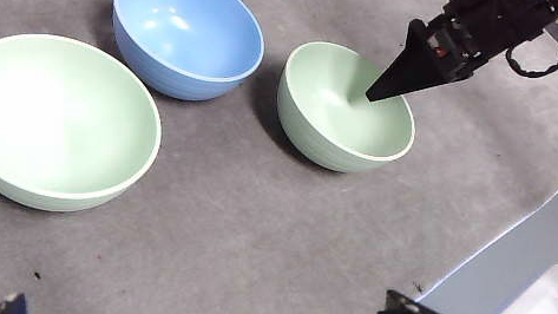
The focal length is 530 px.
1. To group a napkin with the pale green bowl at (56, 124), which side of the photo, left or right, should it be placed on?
left
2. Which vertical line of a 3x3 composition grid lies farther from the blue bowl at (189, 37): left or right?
right
